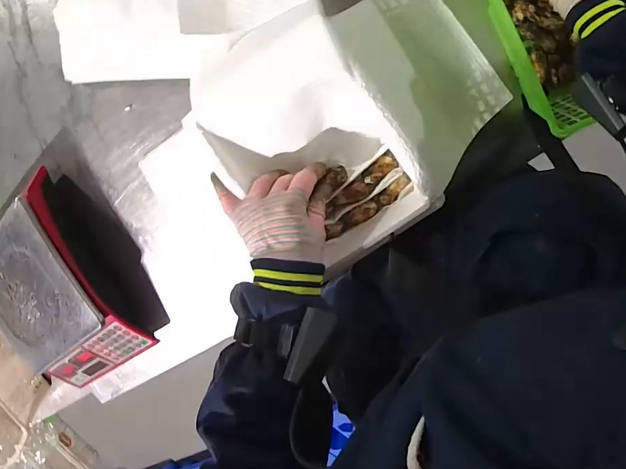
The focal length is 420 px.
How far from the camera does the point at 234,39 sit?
40.8cm

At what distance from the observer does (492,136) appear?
47.3 cm

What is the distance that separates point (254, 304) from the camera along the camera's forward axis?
0.377 meters

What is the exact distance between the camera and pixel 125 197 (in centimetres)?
58.6

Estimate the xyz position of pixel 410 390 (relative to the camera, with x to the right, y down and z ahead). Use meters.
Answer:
(0.052, 0.091, 0.229)

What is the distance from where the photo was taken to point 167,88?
0.511 m

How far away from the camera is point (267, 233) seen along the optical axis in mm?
399

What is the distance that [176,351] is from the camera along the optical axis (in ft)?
2.236

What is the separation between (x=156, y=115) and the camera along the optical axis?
1.728 ft

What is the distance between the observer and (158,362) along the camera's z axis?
698 mm

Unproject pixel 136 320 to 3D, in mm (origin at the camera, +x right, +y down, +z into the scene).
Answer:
(-286, 139, 621)
